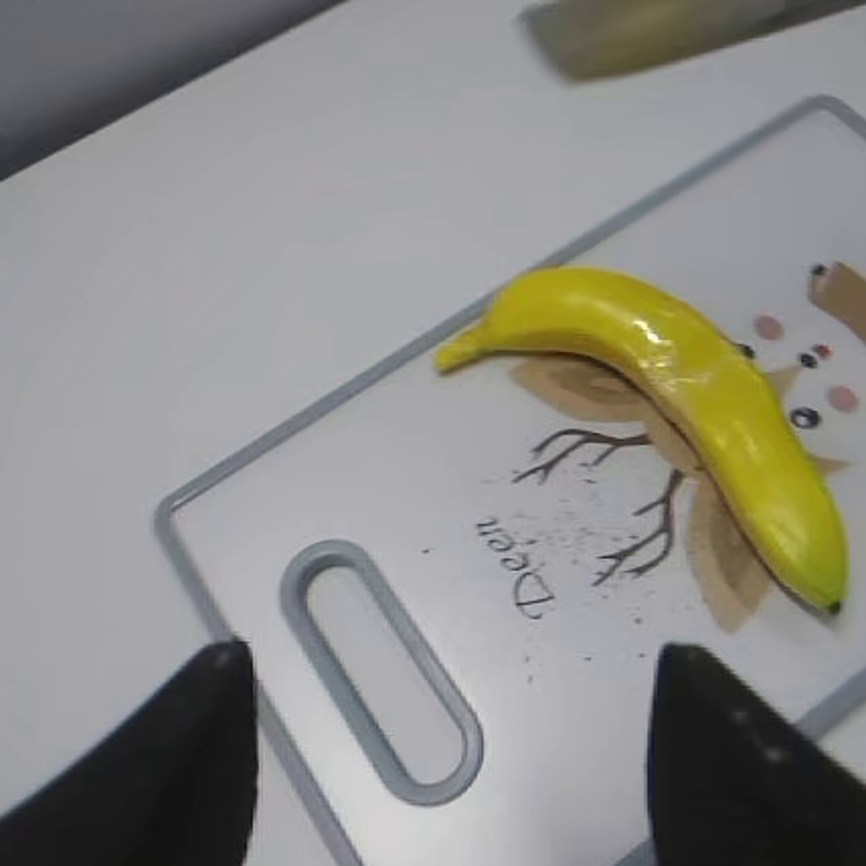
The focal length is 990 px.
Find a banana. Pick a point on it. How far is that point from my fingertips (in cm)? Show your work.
Where the fingertips would meet: at (453, 724), depth ≈ 12.0 cm
Banana: at (601, 314), depth ≈ 40.0 cm
Forward = object depth − fingertip depth = 40.0 − 12.0 = 28.0 cm
Right of the fingertips ≈ 6.5 cm
Down from the fingertips ≈ -8.9 cm
Distance = √(forward² + right² + down²) = √(28.0² + 6.5² + (-8.9)²) = 30.1 cm
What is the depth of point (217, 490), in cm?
42.5
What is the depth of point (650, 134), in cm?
48.0
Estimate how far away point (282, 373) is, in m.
0.450
